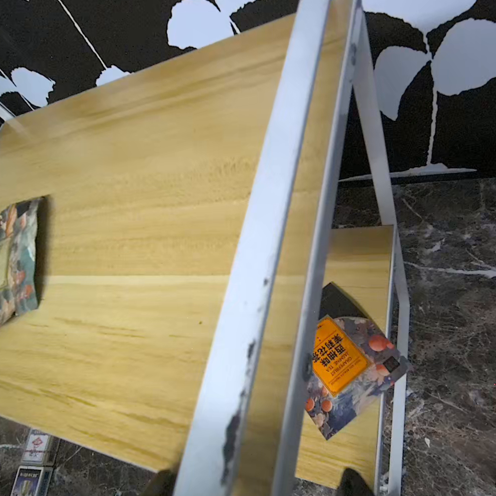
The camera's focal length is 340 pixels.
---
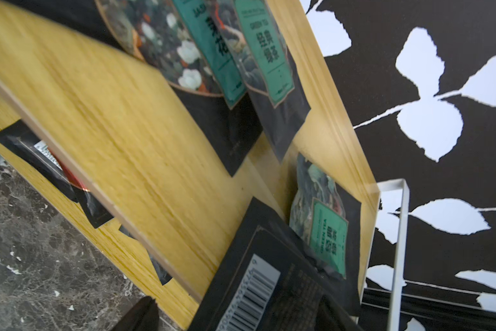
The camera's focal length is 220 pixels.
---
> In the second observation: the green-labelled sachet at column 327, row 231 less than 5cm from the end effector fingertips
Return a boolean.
False
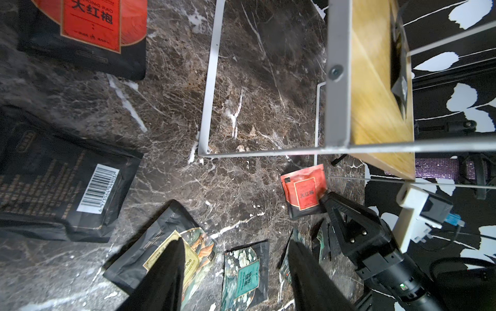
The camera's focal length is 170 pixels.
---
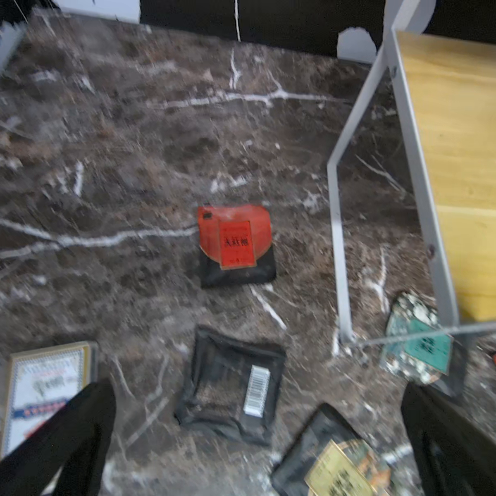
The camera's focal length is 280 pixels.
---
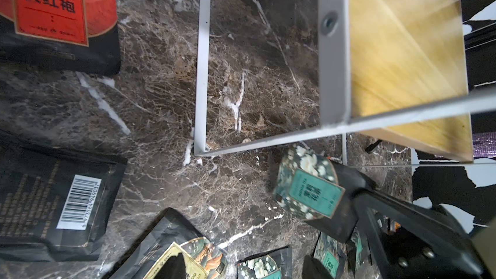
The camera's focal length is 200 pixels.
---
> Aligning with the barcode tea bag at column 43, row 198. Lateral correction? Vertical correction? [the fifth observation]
14.0cm to the left and 0.5cm up to line up with the barcode tea bag at column 43, row 198.
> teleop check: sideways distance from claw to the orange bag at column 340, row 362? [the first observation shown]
Estimate: 6.4cm to the right.
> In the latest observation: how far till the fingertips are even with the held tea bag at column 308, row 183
The held tea bag at column 308, row 183 is 10.1cm ahead.
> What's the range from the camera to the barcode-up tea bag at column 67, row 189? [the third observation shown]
It's 13.0cm away.
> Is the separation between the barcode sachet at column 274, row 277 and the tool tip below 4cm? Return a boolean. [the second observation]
True
